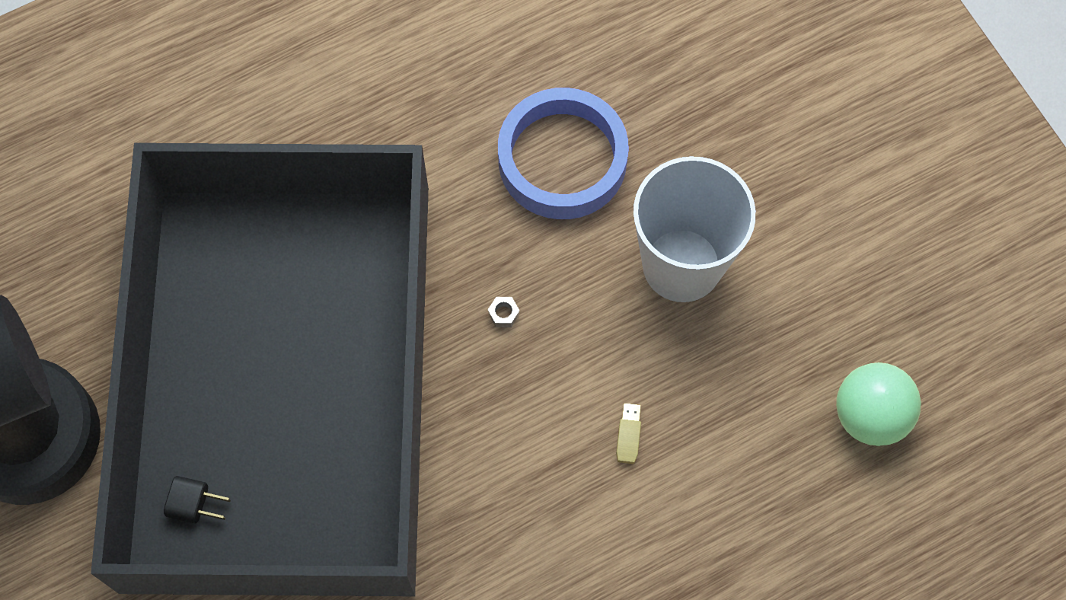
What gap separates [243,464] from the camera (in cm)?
113.5

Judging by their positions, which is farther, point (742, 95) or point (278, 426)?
point (742, 95)

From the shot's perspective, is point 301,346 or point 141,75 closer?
point 301,346

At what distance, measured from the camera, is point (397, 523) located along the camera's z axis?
1.121 meters

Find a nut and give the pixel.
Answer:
[503,303]

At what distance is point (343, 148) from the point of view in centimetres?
113.8

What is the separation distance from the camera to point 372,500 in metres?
1.127

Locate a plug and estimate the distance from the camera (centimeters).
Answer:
(629, 434), 113.8 centimeters

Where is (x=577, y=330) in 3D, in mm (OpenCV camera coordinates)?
(32, 21, 1172)

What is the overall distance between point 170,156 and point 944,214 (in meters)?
0.559

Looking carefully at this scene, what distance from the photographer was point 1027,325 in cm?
117.3

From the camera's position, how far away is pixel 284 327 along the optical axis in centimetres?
117.0

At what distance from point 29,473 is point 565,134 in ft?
1.481

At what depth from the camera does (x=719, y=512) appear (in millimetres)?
1127

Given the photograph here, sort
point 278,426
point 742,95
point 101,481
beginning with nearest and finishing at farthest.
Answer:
1. point 101,481
2. point 278,426
3. point 742,95

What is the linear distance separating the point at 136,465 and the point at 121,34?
0.343 meters

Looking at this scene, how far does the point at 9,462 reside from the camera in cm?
109.6

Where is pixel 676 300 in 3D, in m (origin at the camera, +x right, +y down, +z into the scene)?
(0.103, 0.000, 1.175)

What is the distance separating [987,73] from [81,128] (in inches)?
26.87
